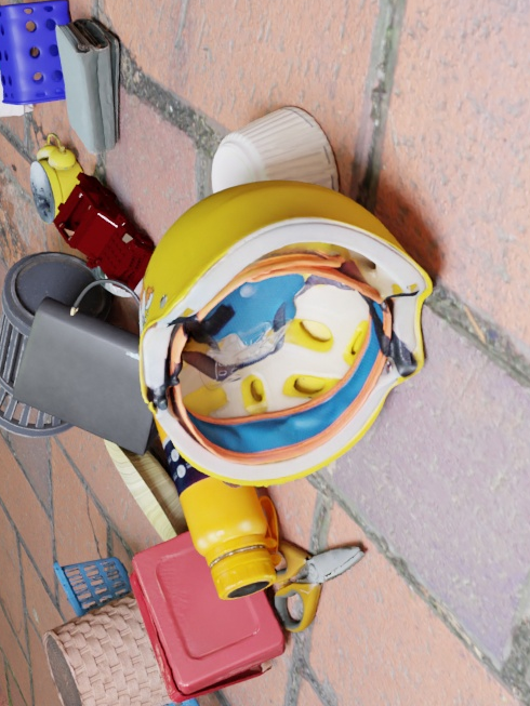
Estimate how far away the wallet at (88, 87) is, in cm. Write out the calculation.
Opposite edges: (83, 18), (103, 153)
Physical size across the line of sight ≈ 15.3 cm
Size in pixels = √((103 - 83)² + (153 - 18)²) = 136 px
Focal length ≈ 990 px
Depth = focal length × physical size / size in pixels = 990 × 15.3 / 136 = 111.4 cm
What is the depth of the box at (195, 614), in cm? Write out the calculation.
Opposite edges: (181, 532), (235, 684)
Physical size across the line of sight ≈ 17.4 cm
Size in pixels = √((235 - 181)² + (684 - 532)²) = 161 px
Depth = focal length × physical size / size in pixels = 990 × 17.4 / 161 = 107.0 cm
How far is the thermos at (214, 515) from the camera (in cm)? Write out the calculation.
Opposite edges: (163, 431), (222, 599)
Physical size across the line of sight ≈ 18.1 cm
Size in pixels = √((222 - 163)² + (599 - 431)²) = 178 px
Depth = focal length × physical size / size in pixels = 990 × 18.1 / 178 = 100.7 cm
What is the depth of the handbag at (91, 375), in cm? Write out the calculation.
Opposite edges: (19, 360), (153, 421)
Physical size across the line of sight ≈ 17.0 cm
Size in pixels = √((153 - 19)² + (421 - 360)²) = 147 px
Depth = focal length × physical size / size in pixels = 990 × 17.0 / 147 = 114.5 cm
